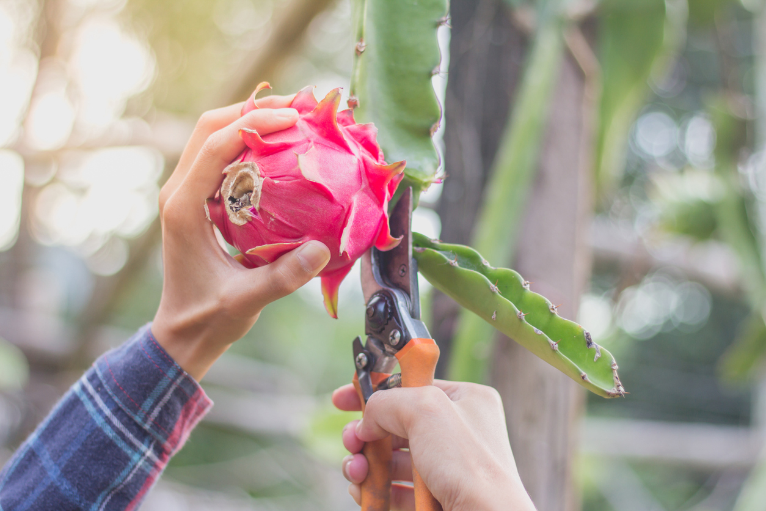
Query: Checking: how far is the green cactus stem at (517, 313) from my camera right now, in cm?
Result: 34.2 cm
